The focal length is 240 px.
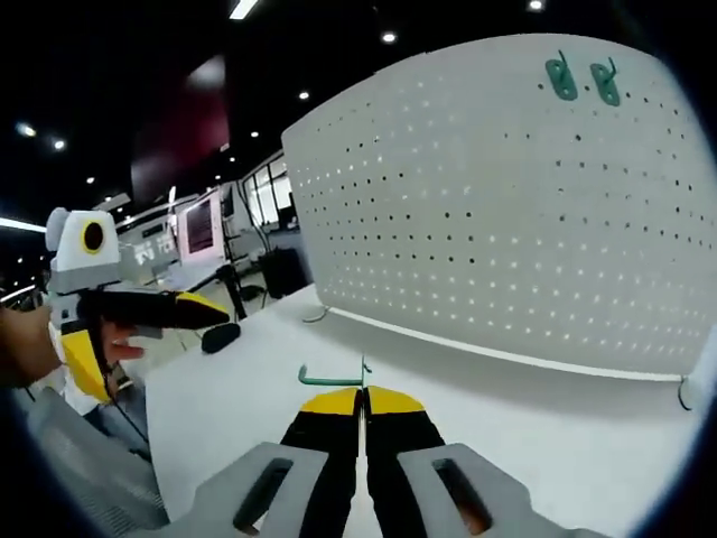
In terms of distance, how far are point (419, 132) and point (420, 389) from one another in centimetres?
29.2

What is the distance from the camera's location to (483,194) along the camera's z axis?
20.7cm

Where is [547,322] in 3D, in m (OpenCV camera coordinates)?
(0.206, 0.050, 0.201)

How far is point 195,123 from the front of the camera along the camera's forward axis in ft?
1.474

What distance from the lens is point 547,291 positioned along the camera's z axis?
0.633 ft

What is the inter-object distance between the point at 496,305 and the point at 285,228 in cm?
278.8

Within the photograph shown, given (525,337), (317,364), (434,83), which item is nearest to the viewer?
(434,83)

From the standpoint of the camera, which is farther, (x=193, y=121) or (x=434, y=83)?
(x=193, y=121)

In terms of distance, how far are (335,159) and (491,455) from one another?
1.339ft

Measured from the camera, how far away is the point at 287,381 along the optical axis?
29.9 cm

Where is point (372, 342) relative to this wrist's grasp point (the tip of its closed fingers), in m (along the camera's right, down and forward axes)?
(0.004, 0.045, 0.228)

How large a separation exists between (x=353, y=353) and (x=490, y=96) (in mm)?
368

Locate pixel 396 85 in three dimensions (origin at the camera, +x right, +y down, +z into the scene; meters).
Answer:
(0.039, -0.225, 0.208)

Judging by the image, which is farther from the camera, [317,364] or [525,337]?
[317,364]

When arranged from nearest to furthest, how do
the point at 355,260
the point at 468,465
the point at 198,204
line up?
1. the point at 468,465
2. the point at 355,260
3. the point at 198,204

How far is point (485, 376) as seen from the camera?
238 mm

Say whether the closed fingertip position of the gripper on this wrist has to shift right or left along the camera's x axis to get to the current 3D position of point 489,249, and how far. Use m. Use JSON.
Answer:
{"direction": "right", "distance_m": 0.124}

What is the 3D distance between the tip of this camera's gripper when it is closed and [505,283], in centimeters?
18.2

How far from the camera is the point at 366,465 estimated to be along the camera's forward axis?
16.7 centimetres

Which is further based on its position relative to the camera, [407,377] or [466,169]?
[407,377]

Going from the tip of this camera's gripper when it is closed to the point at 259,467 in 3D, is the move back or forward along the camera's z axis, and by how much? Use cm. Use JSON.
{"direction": "back", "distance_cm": 8.3}

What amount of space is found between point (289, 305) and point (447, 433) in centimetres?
45.8

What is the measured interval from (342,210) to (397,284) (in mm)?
139

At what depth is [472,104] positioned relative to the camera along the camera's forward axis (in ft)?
0.557

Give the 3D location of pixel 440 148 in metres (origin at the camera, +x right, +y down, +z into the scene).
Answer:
(0.083, -0.137, 0.215)

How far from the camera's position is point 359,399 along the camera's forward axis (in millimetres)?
93

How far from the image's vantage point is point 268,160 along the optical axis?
492.7cm
